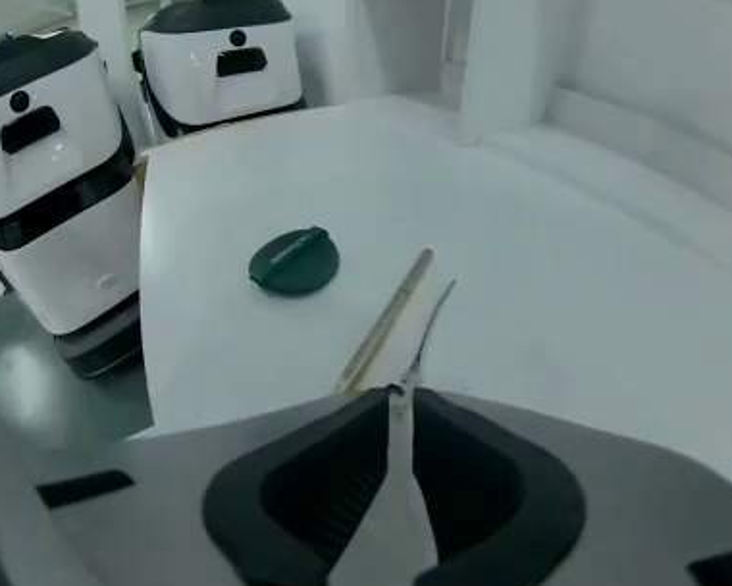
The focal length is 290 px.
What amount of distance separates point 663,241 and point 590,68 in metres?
0.331

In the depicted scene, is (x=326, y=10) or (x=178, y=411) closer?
(x=178, y=411)

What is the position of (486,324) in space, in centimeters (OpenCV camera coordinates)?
(6.5, 1.9, 15.2)

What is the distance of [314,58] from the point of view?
3.152 feet

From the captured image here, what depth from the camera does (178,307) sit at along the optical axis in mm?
164

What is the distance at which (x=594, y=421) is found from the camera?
0.111 metres

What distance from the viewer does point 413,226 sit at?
21.1 centimetres

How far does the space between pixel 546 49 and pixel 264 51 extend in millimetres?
880

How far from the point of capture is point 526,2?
218 mm

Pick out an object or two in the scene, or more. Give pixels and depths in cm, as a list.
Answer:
- thin stick (384,320): 15.6 cm
- tabletop (640,309): 14.7 cm

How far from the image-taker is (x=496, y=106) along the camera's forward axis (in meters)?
0.311

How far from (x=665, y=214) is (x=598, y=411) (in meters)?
0.276

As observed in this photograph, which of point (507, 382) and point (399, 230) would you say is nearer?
point (507, 382)

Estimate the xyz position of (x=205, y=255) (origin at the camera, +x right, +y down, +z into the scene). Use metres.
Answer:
(-0.115, -0.024, 0.196)

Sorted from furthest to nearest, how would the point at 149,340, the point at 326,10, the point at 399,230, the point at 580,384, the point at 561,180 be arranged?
the point at 326,10, the point at 561,180, the point at 399,230, the point at 149,340, the point at 580,384

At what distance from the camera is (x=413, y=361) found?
0.140m

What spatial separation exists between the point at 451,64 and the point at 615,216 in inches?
19.84

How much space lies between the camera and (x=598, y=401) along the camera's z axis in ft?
0.380
